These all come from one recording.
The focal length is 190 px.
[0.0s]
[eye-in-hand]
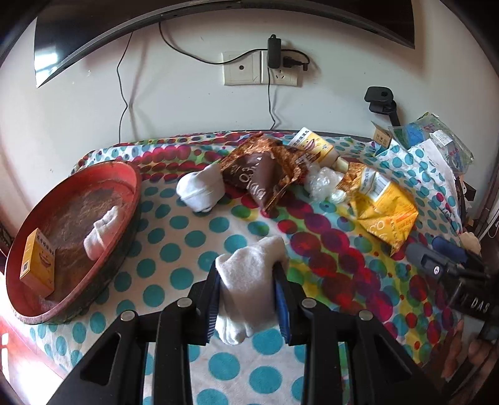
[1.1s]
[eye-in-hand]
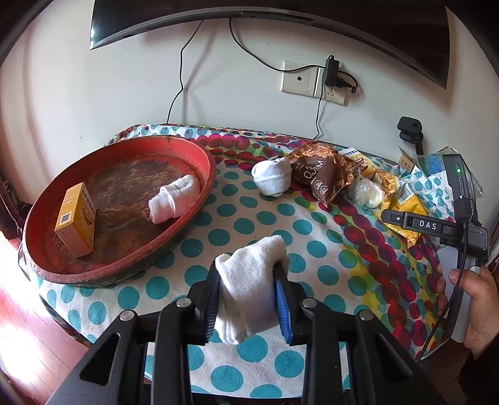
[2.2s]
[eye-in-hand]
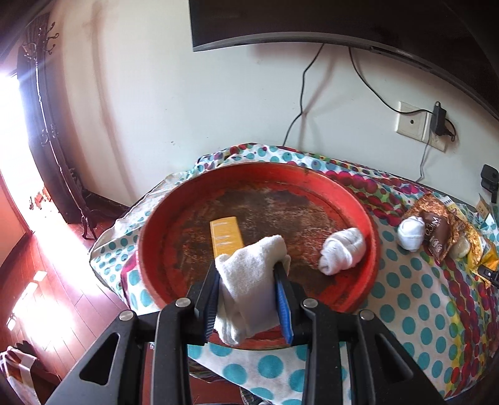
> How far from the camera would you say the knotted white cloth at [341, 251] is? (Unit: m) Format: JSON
{"answer_m": 0.200}
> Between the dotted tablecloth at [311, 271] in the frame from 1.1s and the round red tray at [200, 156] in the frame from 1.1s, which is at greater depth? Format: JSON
{"answer": "round red tray"}
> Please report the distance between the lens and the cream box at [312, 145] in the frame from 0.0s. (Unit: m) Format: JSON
{"answer_m": 0.288}
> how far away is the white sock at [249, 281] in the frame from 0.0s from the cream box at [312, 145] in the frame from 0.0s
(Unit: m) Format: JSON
{"answer_m": 0.263}
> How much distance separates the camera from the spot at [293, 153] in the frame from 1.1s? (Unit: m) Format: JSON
{"answer_m": 0.315}
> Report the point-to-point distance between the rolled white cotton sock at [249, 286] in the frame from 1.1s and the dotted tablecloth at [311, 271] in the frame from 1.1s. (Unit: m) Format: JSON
{"answer_m": 0.109}
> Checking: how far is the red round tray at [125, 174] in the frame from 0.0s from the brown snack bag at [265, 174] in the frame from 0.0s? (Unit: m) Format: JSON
{"answer_m": 0.248}
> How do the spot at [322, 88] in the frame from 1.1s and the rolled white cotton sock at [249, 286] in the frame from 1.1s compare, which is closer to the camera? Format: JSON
{"answer": "rolled white cotton sock at [249, 286] in the frame from 1.1s"}
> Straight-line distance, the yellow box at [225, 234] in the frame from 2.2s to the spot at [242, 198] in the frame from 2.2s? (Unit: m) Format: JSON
{"answer_m": 0.144}
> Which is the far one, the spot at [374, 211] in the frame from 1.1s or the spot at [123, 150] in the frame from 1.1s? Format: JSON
{"answer": "spot at [123, 150] in the frame from 1.1s"}
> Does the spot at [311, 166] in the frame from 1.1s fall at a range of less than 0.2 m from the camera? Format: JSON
{"answer": false}
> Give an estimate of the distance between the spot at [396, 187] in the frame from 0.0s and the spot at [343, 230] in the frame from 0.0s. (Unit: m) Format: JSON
{"answer_m": 0.083}
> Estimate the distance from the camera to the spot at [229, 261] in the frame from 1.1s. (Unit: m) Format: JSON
{"answer_m": 0.106}
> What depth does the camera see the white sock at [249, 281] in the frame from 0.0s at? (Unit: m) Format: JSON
{"answer_m": 0.100}
